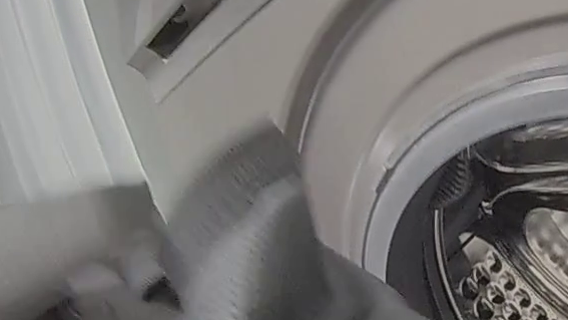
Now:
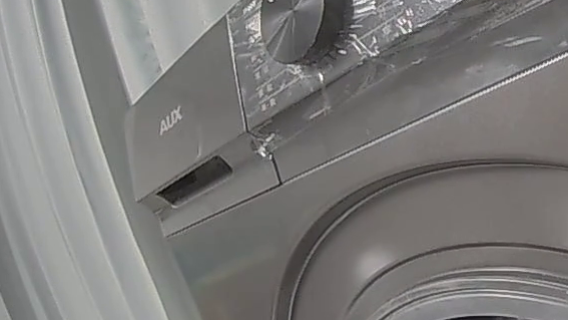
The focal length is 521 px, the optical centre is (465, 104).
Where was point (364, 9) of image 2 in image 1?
out of view
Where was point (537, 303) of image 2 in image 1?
out of view
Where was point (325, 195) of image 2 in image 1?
out of view
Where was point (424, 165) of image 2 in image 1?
out of view
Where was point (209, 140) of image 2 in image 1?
out of view
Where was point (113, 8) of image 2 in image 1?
out of view
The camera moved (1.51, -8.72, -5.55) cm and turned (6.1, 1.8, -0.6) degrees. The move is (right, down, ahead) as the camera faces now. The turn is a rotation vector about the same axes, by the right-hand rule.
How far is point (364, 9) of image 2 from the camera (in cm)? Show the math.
Match in image 1: out of view, so can't triangulate
Estimated depth ≈ 26.3 cm
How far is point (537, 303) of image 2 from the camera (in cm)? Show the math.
Match in image 1: out of view, so can't triangulate
Estimated depth ≈ 25.8 cm
